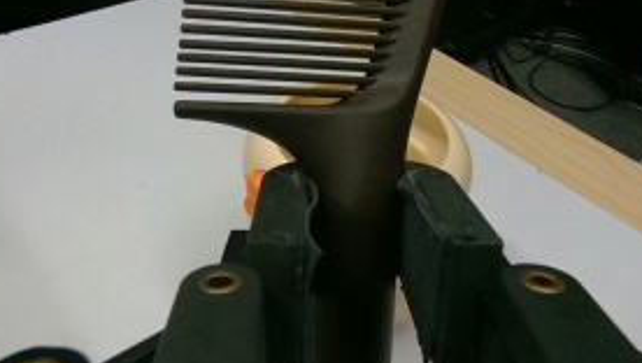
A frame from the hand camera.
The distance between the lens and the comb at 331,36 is 8.4 centimeters.
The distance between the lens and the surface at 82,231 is 30.1 centimeters.
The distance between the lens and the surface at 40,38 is 45.4 centimeters.
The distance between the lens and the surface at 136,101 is 39.4 centimeters.
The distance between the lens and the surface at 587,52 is 169.6 centimeters.
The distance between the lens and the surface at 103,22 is 48.0 centimeters.
